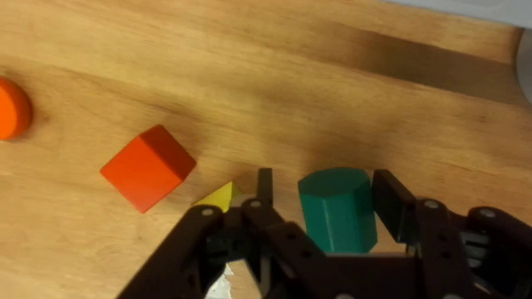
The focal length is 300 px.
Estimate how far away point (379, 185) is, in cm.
15.9
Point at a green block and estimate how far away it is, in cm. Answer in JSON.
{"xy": [338, 211], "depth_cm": 14.8}
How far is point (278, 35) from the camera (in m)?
0.16
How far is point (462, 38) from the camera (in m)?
0.16
